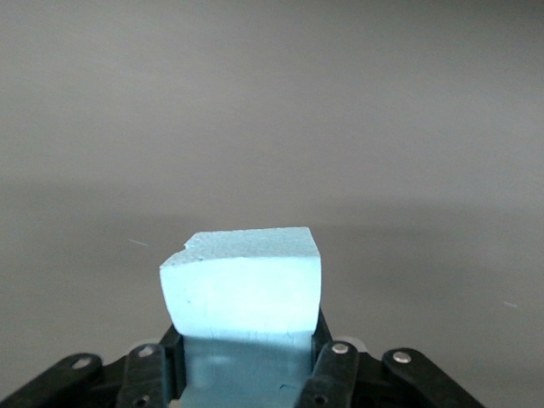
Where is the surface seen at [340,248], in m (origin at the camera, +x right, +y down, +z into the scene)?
(0.075, 0.049, 0.375)

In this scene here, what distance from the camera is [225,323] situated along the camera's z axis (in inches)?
4.80

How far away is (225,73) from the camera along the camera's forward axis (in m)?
0.342

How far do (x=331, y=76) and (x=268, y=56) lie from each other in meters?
0.066

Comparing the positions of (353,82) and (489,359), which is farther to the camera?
(489,359)

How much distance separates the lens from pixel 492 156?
13.66 inches

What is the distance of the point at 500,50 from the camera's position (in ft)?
1.070

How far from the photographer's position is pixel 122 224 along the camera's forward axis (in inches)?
14.96

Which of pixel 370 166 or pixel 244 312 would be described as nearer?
pixel 244 312

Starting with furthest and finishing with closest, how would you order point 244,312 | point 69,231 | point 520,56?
point 69,231 → point 520,56 → point 244,312

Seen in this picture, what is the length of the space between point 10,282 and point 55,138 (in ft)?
0.605

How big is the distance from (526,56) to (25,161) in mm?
527

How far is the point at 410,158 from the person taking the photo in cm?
35.1

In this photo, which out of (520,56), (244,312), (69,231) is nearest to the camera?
(244,312)

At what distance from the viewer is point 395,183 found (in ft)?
1.172

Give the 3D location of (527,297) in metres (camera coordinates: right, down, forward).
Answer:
(0.288, 0.105, 0.377)

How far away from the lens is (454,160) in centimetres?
34.9

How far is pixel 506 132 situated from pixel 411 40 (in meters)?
0.134

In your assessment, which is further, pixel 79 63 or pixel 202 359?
pixel 79 63

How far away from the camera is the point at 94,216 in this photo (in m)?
0.380

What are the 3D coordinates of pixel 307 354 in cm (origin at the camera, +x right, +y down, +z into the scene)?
(1.3, 5.5, 12.3)

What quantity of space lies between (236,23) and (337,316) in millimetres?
331
